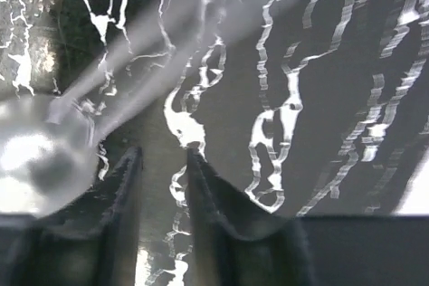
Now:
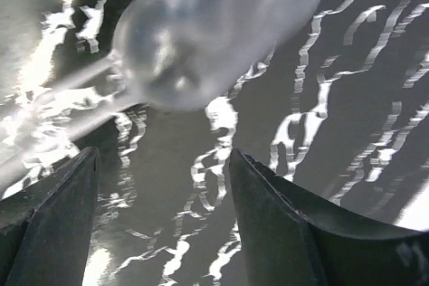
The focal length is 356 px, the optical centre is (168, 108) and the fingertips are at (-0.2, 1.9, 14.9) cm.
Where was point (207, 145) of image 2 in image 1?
[180, 163]
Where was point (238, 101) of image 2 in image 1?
[200, 113]
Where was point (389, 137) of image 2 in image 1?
[377, 112]
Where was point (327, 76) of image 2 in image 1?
[292, 66]
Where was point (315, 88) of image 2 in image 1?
[283, 80]
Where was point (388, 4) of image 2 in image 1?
out of view
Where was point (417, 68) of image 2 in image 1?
[392, 34]
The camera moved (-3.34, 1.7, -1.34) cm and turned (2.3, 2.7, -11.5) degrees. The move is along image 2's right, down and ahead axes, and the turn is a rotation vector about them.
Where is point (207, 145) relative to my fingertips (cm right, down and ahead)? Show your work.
Same point in image 1: (180, 163)
Lens distortion: small
Corrected for the turn = (180, 163) rotated by (-2.3, -2.7, 11.5) degrees = (151, 177)
Shift in x = 151 − 207 = -56 px
Pixels from centre = 151 − 168 = -17 px
Depth = (focal length × move right − pixels from centre × move ahead) / shift = (356 × (-3.34) − (-17) × (-1.34)) / (-56) = (-1189.04 − 22.78) / (-56) = -1211.82 / (-56) = 21.6 cm
Right of the camera = (x − centre x) × depth / focal length = (207 − 168) × 21.6 / 356 = 2.4 cm
Down from the camera = (y − centre y) × depth / focal length = (145 − 108) × 21.6 / 356 = 2.2 cm
Offset = (right, down, depth) − fingertips = (2.4, 2.2, 21.6) − (-0.2, 1.9, 14.9) = (2.6, 0.3, 6.7) cm
If I closed now, would that point be between the fingertips? no
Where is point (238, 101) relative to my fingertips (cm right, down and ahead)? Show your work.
Same point in image 1: (200, 113)
Lens distortion: small
Corrected for the turn = (200, 113) rotated by (-2.3, -2.7, 11.5) degrees = (180, 132)
Shift in x = 180 − 238 = -58 px
Pixels from centre = 180 − 168 = 12 px
Depth = (focal length × move right − pixels from centre × move ahead) / shift = (356 × (-3.34) − 12 × (-1.34)) / (-58) = (-1189.04 − (-16.08)) / (-58) = -1172.96 / (-58) = 20.2 cm
Right of the camera = (x − centre x) × depth / focal length = (238 − 168) × 20.2 / 356 = 4.0 cm
Down from the camera = (y − centre y) × depth / focal length = (101 − 108) × 20.2 / 356 = -0.4 cm
Offset = (right, down, depth) − fingertips = (4.0, -0.4, 20.2) − (-0.2, 1.9, 14.9) = (4.2, -2.3, 5.3) cm
If I closed now, would that point be between the fingertips? no
